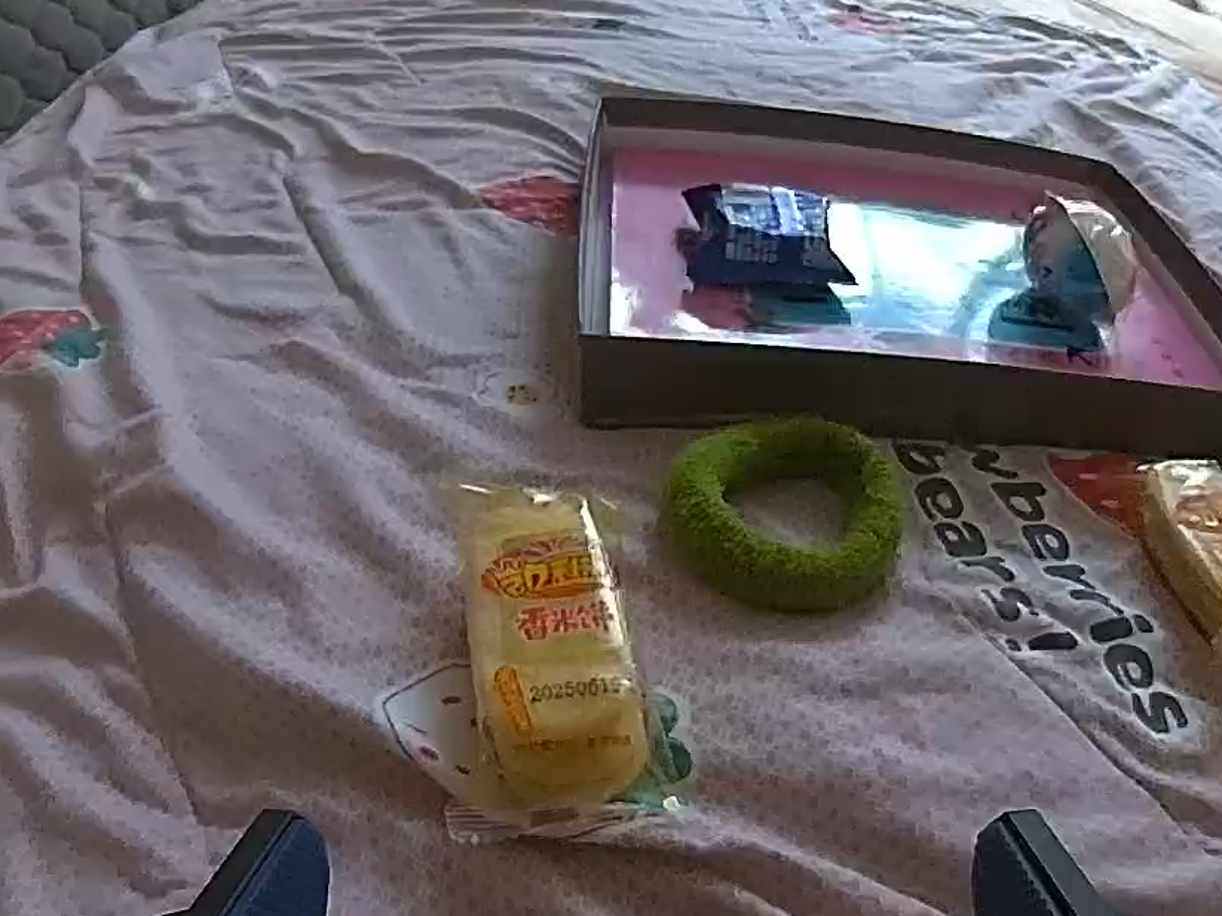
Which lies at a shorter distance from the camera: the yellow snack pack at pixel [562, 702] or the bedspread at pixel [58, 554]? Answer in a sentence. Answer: Comparing how far the yellow snack pack at pixel [562, 702] and the bedspread at pixel [58, 554] are from the camera, the nearer is the yellow snack pack.
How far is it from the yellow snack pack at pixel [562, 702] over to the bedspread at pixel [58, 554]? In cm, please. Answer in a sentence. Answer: Measured in 3D, the distance from the yellow snack pack at pixel [562, 702] to the bedspread at pixel [58, 554] is 17.9 cm.
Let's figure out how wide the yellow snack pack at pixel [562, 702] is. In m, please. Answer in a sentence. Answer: For the yellow snack pack at pixel [562, 702], the width is 0.038 m.
